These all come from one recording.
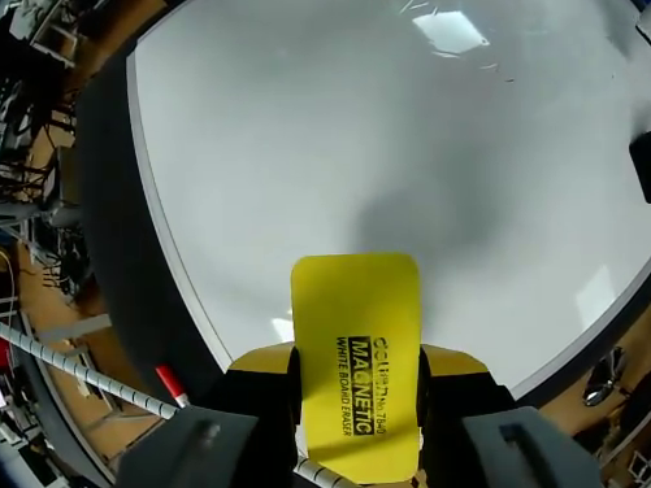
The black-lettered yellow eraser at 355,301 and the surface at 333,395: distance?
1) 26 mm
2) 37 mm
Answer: 2)
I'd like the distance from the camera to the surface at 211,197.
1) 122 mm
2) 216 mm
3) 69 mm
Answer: 2)
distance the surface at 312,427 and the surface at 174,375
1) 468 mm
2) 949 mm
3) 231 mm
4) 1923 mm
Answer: 3)
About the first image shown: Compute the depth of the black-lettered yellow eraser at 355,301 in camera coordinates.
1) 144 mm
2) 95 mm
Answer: 2)
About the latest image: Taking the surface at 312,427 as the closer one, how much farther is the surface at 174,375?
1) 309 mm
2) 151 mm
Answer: 2)
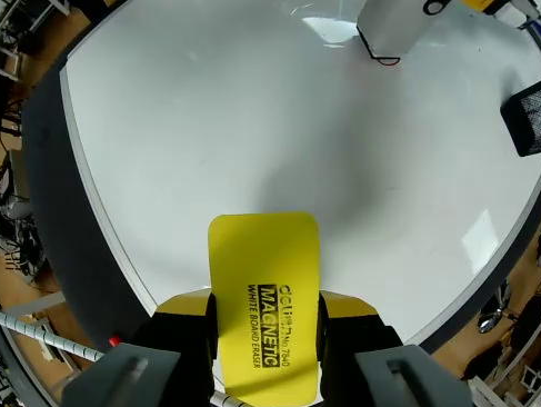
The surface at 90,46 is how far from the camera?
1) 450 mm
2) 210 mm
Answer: 2)
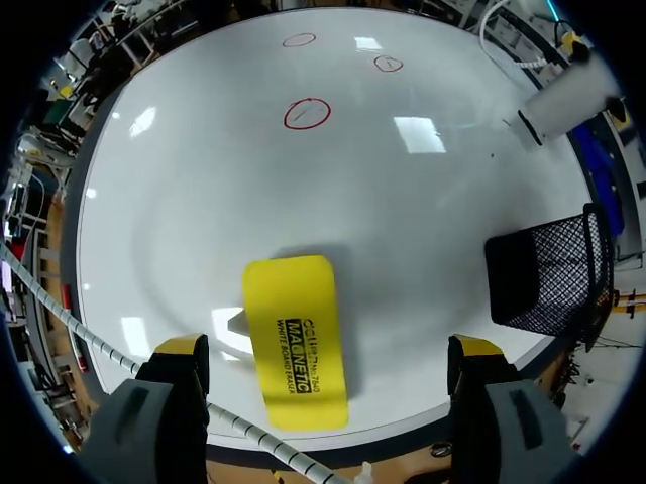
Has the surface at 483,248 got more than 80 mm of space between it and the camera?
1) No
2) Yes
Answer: 2)
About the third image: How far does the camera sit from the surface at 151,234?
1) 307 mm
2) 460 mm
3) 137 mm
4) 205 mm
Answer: 3)
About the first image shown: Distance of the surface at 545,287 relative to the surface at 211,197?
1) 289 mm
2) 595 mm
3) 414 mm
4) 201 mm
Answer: 1)
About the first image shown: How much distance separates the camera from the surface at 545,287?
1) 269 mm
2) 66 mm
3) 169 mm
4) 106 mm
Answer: 3)
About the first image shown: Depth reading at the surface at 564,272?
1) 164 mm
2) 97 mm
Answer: 1)
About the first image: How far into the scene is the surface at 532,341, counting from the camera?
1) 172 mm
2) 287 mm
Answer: 1)
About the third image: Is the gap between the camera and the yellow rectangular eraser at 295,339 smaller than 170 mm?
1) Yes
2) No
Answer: 1)
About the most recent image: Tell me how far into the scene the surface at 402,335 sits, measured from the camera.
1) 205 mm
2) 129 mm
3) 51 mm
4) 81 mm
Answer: 2)
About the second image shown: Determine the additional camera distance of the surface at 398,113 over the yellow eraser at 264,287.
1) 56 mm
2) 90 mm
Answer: 2)
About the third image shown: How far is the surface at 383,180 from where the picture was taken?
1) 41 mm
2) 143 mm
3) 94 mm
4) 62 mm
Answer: 2)
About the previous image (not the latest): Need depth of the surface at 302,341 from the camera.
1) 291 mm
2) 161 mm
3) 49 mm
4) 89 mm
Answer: 4)
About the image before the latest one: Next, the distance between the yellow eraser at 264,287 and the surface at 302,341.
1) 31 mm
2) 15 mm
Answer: 1)
